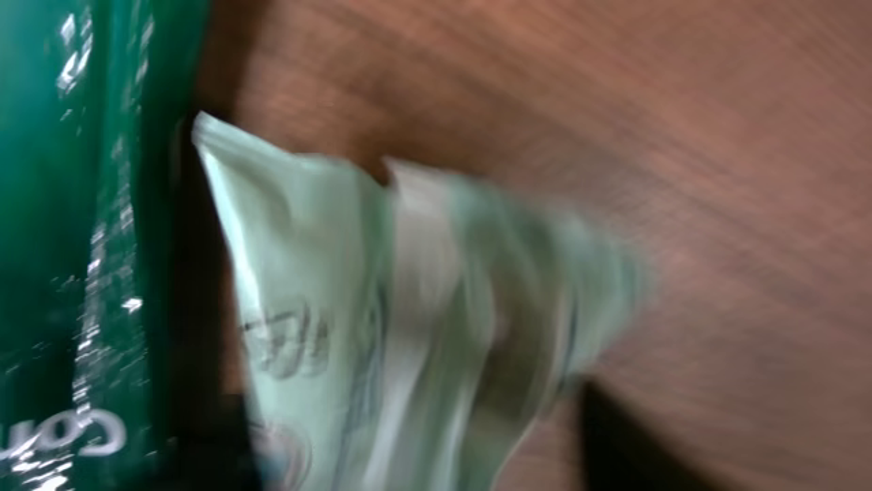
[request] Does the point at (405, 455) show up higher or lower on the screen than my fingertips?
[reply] Lower
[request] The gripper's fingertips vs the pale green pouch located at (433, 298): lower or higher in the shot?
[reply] Lower
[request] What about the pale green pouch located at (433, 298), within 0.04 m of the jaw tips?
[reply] Yes
